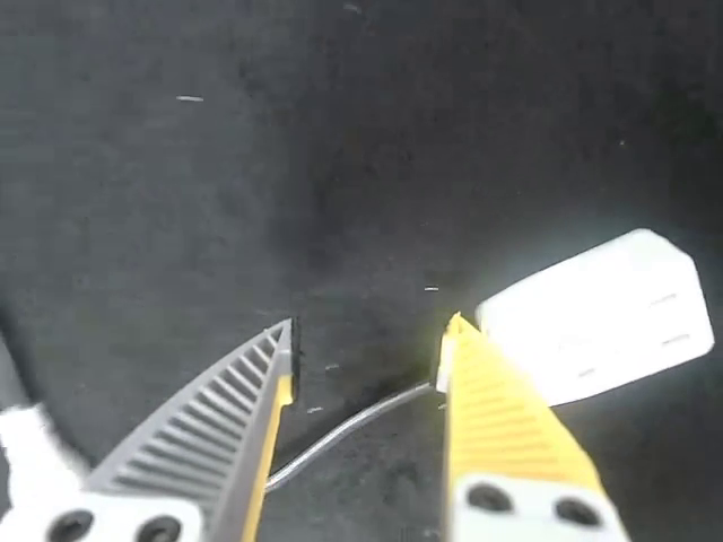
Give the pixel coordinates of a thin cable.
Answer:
(340, 434)

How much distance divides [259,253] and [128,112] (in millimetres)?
47

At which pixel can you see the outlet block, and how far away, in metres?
(599, 322), 0.119 metres

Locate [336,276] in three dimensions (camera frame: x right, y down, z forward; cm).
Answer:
(-0.3, 0.4, 14.3)

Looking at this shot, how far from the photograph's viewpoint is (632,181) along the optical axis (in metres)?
0.133

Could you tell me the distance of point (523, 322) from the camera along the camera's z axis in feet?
0.425

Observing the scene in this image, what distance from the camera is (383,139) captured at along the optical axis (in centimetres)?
12.9

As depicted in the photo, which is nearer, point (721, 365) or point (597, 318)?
point (597, 318)

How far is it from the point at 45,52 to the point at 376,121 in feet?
0.262

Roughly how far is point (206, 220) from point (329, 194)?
3.4cm

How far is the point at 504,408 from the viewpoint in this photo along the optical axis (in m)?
0.095

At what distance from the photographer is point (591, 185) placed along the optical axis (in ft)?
0.438

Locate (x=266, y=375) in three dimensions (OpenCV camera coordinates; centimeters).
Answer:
(-1.7, 2.3, 10.4)

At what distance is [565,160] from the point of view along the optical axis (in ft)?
0.430

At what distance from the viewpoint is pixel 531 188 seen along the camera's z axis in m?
0.134

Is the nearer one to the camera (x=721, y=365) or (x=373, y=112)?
(x=373, y=112)

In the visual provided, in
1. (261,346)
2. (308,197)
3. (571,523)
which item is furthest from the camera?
(308,197)

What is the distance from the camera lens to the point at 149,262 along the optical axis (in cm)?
14.1

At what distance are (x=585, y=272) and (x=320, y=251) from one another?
67 millimetres
